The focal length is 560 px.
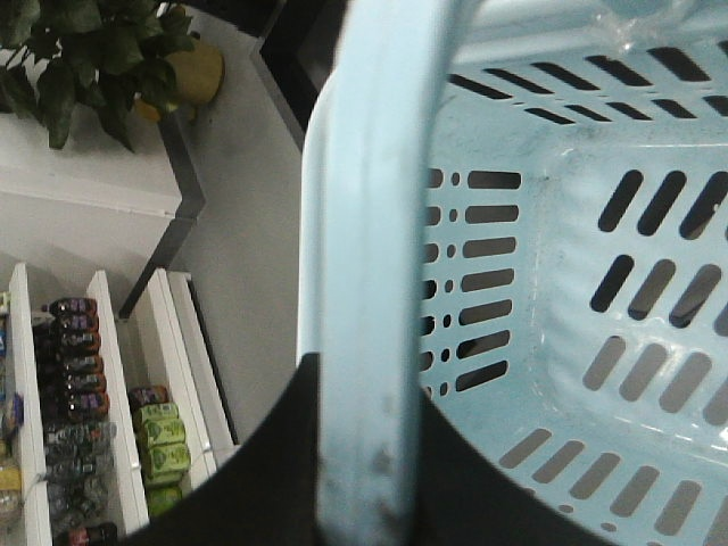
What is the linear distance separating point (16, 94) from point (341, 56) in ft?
8.047

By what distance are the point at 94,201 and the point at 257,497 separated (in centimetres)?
251.9

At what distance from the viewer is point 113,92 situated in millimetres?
2262

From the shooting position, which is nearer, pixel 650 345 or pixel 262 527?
pixel 262 527

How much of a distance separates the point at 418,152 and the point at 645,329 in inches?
9.48

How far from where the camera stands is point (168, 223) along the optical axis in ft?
8.578

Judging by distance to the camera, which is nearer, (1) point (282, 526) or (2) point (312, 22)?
(1) point (282, 526)

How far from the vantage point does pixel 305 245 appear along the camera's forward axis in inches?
9.28

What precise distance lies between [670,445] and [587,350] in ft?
0.180

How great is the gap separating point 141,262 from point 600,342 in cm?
272.6

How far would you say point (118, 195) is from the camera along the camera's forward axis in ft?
7.808

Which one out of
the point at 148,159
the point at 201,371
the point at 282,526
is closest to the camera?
the point at 282,526

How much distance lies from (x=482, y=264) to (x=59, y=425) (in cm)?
215.9

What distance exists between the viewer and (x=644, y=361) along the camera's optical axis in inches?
10.73

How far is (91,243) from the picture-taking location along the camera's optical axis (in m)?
2.523

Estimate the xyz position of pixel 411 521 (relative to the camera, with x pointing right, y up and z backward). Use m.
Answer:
(0.008, -0.035, -0.073)

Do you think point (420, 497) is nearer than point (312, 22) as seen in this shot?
Yes

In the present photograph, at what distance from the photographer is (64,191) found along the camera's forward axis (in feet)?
7.396

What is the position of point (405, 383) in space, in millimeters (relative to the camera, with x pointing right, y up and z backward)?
(7, -18, -77)

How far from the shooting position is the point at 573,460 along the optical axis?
266 mm

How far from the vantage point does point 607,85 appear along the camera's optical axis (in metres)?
0.196

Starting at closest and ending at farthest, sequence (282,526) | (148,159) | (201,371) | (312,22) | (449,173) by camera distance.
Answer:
(282,526) < (449,173) < (312,22) < (201,371) < (148,159)

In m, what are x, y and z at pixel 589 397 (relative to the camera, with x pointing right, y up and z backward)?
(0.122, -0.076, -0.291)
